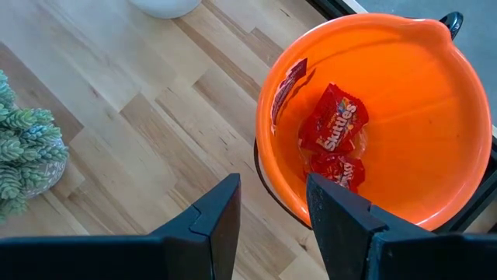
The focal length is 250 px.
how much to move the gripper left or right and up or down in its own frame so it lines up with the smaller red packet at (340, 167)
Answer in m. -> 0.087 m right; 0.073 m down
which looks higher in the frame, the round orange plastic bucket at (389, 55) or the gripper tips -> the round orange plastic bucket at (389, 55)
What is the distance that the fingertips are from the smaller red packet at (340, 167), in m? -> 0.195 m
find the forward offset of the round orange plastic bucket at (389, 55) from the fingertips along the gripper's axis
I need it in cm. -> 12.6 cm
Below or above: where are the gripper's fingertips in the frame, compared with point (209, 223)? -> above
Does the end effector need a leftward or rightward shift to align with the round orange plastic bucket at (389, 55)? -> right
